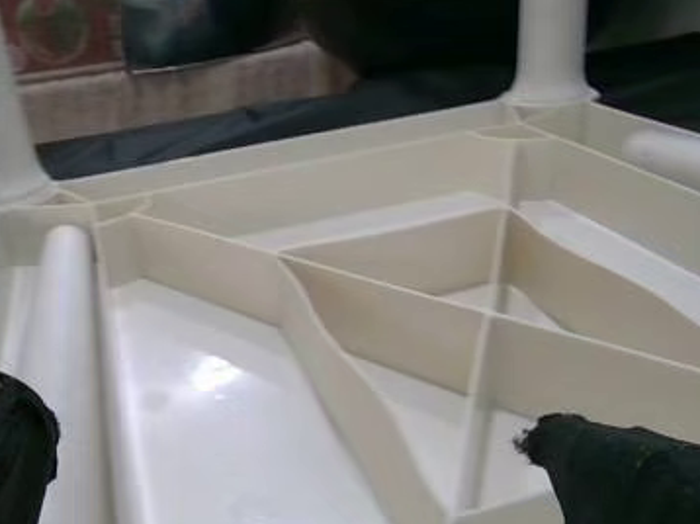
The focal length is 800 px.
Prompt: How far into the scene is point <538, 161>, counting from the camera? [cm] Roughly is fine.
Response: ~45 cm

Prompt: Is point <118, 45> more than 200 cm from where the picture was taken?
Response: no

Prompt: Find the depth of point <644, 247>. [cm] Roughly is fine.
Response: ~38 cm

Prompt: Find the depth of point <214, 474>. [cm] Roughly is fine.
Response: ~25 cm

